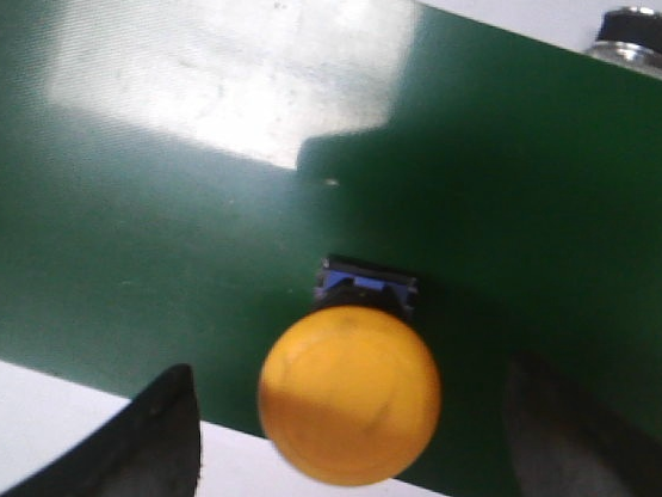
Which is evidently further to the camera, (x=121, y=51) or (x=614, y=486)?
(x=121, y=51)

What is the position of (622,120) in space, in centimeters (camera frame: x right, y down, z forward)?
(8.9, -3.9, 17.9)

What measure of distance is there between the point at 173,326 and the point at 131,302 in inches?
0.62

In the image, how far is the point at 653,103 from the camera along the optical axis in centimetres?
17.8

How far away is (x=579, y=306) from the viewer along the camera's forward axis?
7.42 inches

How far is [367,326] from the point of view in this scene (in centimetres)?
11.8

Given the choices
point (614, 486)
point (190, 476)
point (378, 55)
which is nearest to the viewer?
point (614, 486)

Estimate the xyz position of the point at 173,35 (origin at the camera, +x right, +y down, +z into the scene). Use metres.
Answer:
(-0.049, -0.066, 0.184)

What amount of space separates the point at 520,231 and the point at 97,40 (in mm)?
145

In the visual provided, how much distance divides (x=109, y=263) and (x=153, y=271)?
1.5 cm

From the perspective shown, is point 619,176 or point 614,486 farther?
point 619,176

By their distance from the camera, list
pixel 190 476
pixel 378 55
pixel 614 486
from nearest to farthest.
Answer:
pixel 614 486, pixel 190 476, pixel 378 55

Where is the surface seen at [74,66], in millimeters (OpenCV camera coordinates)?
(-80, -57, 187)

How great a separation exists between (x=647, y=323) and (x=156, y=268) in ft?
0.52

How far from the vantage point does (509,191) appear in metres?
0.18

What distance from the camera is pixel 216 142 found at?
18.8 centimetres

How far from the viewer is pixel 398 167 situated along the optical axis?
0.608 feet

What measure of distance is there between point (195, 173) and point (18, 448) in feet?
0.60

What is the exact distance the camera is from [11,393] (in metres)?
0.28

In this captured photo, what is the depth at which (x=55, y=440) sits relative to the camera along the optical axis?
0.28m

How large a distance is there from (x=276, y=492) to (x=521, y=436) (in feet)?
0.66

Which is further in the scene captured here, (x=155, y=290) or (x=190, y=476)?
(x=155, y=290)

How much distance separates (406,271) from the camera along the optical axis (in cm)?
19.0
